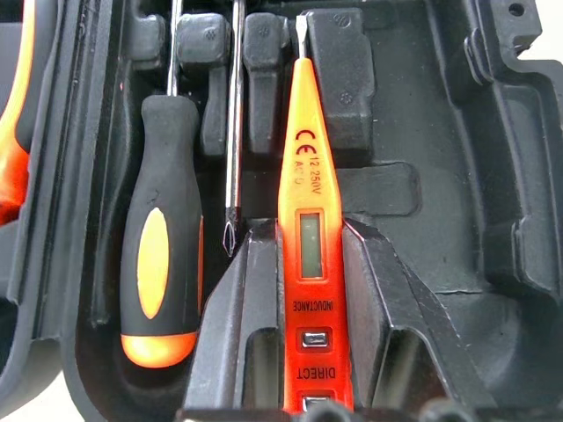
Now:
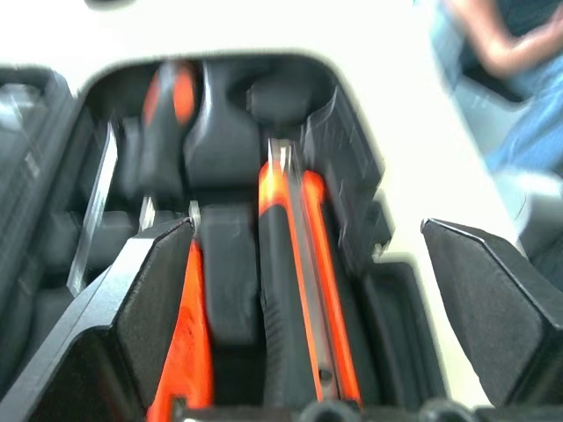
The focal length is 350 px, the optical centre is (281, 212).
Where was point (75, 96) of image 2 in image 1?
out of view
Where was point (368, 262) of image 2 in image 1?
[505, 60]
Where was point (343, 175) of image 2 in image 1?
out of view
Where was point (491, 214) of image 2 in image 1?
out of view
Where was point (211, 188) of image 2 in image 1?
out of view
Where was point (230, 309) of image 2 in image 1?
[347, 108]
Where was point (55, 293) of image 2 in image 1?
[151, 88]
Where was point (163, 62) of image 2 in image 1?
out of view
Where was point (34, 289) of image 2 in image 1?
[128, 84]
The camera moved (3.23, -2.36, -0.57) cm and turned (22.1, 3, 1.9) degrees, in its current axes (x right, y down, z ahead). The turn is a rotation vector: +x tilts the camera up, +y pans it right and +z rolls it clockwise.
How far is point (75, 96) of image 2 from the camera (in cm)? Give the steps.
Match in image 1: out of view, so can't triangulate
Depth ~ 18.3 cm
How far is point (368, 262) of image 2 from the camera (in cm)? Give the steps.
Match in image 1: (505, 60)
Lens distortion: small
Without the rotation = (505, 60) rotated by (-22.1, -3, -1.9) degrees = (460, 200)
Shift in x = 460 - 368 = 92 px
Pixels from centre = 460 - 281 = 179 px
Depth = (focal length * move right - pixels from centre * move ahead) / shift = (350 * 3.23 - 179 * (-0.57)) / 92 = (1130.5 - (-102.03)) / 92 = 1232.53 / 92 = 13.4 cm
